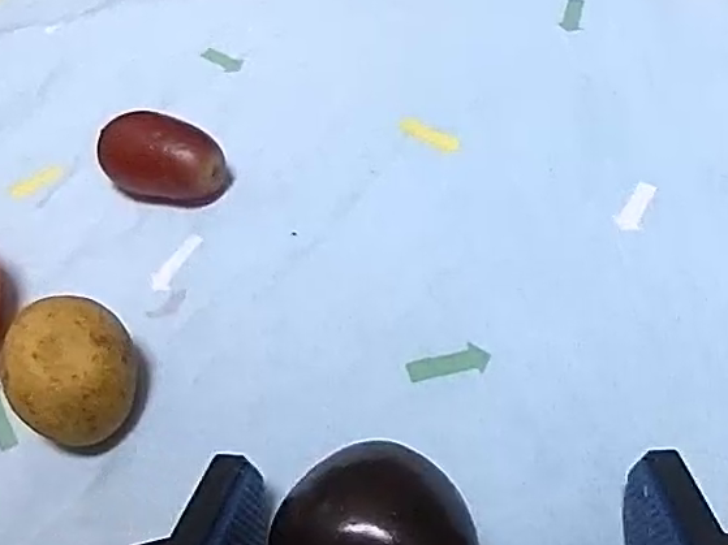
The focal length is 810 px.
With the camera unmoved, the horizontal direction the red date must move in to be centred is right.
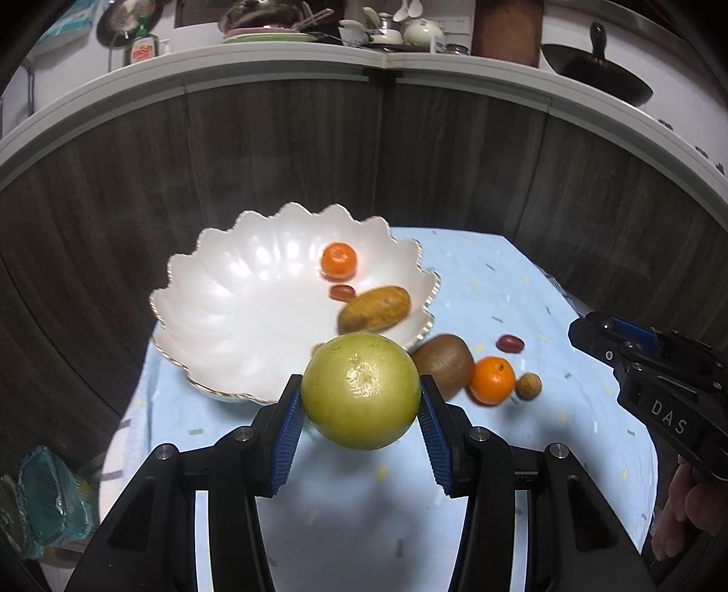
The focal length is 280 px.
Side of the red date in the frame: right.
